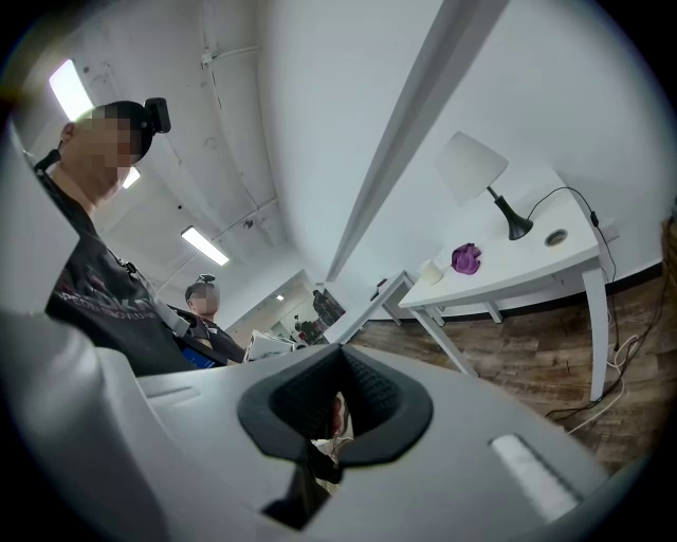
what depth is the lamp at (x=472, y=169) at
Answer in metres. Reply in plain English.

The range from the camera to the lamp at (x=472, y=169) is 0.320 m.

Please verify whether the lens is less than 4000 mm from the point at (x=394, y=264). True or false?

True.

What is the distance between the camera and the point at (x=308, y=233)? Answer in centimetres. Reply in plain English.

The depth of the point at (x=308, y=233) is 261.3 cm.

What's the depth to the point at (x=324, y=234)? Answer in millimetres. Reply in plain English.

Looking through the camera, the point at (x=324, y=234) is about 2141 mm away.

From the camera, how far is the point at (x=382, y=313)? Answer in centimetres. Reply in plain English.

Seen from the camera, the point at (x=382, y=313) lies at a depth of 263.4 cm.

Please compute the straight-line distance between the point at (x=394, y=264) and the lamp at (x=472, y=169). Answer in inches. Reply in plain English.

The point at (x=394, y=264) and the lamp at (x=472, y=169) are 52.5 in apart.

